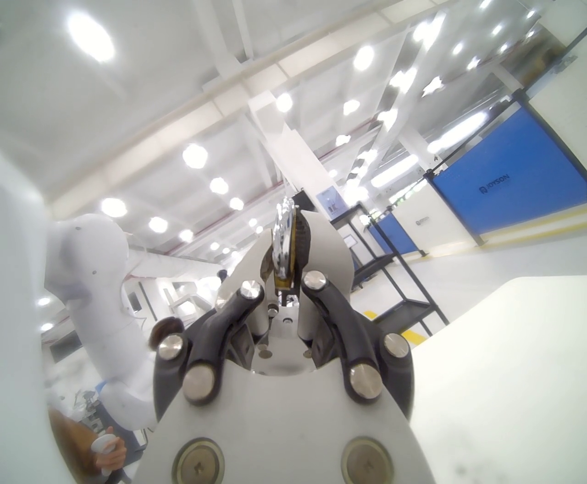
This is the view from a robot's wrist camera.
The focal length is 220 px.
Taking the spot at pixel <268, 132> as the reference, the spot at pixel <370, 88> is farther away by 0.81 meters.
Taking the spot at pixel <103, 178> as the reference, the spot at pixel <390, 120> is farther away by 1.82 meters.
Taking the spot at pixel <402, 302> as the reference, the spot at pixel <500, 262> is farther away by 0.53 meters.
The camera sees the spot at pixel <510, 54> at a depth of 4.02 meters.
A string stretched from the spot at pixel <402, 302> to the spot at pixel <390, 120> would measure 4.39 meters.
